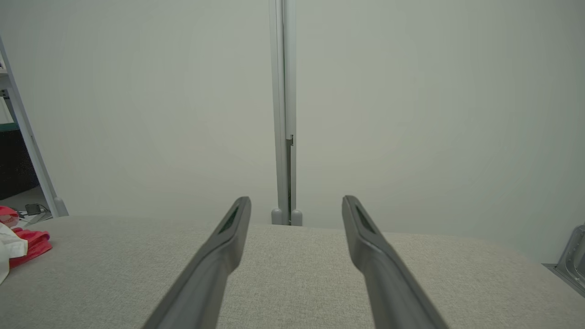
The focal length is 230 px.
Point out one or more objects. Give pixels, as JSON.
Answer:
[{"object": "garment", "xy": [18, 244]}]

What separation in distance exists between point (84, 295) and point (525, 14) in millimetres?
1045

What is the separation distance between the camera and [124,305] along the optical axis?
0.860ft

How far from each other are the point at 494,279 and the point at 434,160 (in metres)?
0.443

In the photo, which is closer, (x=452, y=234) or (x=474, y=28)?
(x=474, y=28)

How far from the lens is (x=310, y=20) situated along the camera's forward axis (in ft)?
1.950

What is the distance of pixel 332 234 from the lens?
421 mm

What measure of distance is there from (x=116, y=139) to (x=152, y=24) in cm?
40.7

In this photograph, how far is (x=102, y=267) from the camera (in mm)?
329

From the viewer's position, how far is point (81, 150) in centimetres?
83.0

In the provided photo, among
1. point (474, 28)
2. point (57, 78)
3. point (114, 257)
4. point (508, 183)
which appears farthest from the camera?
point (57, 78)

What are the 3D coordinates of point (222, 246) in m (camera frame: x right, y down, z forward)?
(-0.024, 0.022, 0.076)

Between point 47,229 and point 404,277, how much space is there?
687 millimetres

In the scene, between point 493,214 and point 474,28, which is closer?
point 474,28

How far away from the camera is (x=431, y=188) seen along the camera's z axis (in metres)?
0.695

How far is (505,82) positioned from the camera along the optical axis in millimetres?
573

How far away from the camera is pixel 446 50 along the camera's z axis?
57.1cm

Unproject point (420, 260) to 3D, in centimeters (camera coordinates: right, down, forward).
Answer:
(19.7, 12.0, 34.3)
